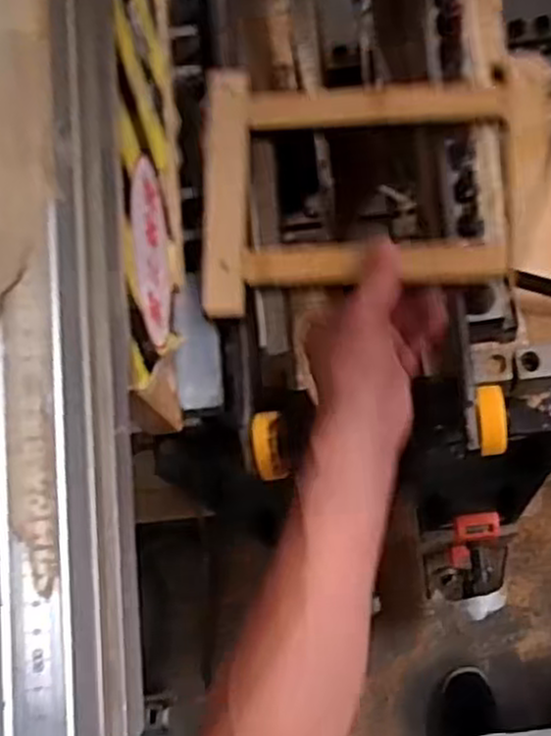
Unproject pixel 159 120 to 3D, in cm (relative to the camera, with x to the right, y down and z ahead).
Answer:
(-6.5, -13.9, 51.3)

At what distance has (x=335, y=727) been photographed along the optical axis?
0.42 m

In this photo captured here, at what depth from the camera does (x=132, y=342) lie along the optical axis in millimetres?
395

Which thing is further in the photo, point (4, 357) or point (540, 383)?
point (540, 383)

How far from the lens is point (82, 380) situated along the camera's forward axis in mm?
330

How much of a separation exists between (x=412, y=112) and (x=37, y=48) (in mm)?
318

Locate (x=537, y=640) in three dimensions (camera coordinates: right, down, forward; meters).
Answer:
(0.512, 0.525, 1.377)

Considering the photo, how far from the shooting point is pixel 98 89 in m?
0.42

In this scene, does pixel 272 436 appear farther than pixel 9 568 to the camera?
Yes

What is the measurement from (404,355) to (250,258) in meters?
0.13

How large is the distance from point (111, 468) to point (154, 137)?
23.3 cm

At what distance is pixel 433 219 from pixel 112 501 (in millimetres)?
477

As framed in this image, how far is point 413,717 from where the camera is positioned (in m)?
1.28

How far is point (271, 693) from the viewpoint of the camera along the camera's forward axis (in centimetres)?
40.4

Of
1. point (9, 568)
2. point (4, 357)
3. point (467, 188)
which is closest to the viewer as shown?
point (9, 568)

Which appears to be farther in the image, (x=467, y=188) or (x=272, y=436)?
(x=467, y=188)

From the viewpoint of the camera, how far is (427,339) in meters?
0.56

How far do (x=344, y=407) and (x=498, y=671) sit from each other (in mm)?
1125

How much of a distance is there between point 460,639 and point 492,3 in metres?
1.05

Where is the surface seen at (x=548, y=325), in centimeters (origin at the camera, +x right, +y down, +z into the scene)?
(56.7, -8.1, 159.5)

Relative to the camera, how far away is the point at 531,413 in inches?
23.39

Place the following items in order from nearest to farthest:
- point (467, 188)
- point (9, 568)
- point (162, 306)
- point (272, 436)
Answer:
point (9, 568), point (162, 306), point (272, 436), point (467, 188)

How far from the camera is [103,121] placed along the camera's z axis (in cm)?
41.9
